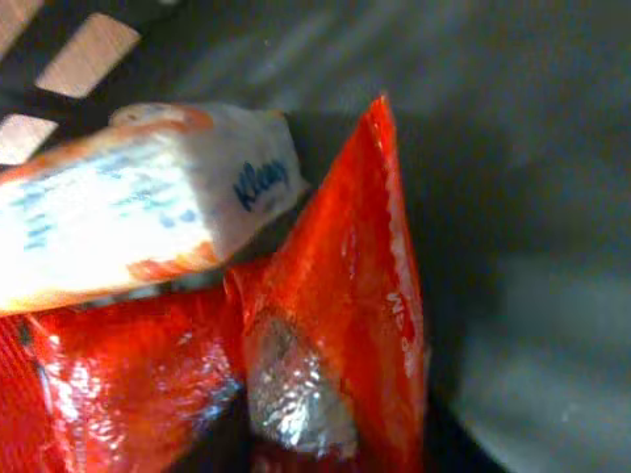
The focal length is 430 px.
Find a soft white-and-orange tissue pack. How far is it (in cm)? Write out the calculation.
Pixel: (104, 229)
Edge pixels: (83, 138), (133, 288)
Span in the image = sqrt((133 - 83)^2 + (288 - 138)^2) = 158 px
Actual span ≈ 2.8 cm
Distance = focal length * actual span / span in the image = 430 * 2.8 / 158 = 7.6 cm
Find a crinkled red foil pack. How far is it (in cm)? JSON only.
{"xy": [339, 289], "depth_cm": 6.5}
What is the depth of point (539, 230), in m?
0.10
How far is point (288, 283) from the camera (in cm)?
6.6
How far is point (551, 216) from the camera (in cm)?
10.1
